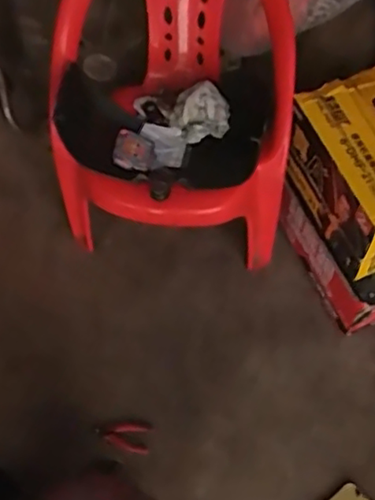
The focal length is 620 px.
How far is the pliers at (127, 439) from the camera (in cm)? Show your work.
Opposite edges: (97, 427), (147, 433)
Actual size across the view ≈ 10.3 cm
Size in pixels = sqrt((147 - 97)^2 + (433 - 427)^2) = 50 px
Depth = focal length * actual size / size in pixels = 620 * 10.3 / 50 = 127.7 cm
